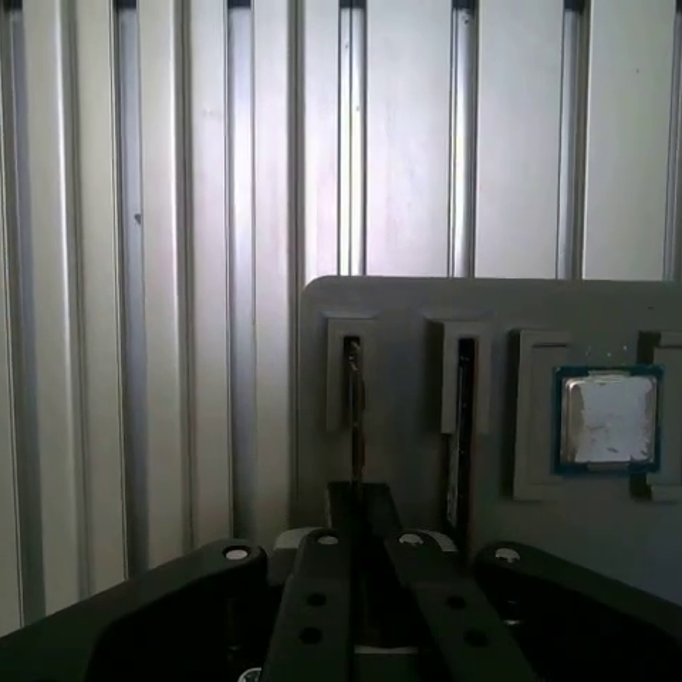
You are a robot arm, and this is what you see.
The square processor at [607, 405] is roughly 35 mm across.
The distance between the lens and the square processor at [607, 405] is 184 mm.
